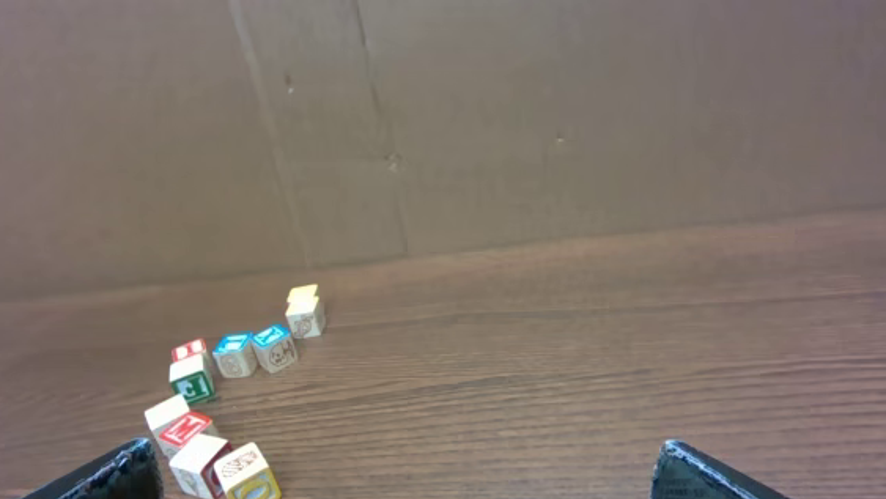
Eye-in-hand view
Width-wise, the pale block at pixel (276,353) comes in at 4 cm.
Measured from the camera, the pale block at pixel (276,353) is 47 cm away.
